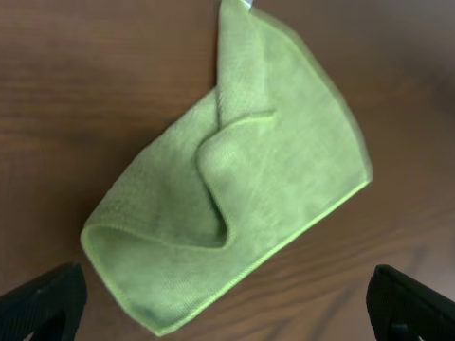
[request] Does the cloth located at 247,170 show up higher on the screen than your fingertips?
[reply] yes
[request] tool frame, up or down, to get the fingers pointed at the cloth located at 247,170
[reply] down
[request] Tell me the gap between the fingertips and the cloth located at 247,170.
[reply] 19.0 cm
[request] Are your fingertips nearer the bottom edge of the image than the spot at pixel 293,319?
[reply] no
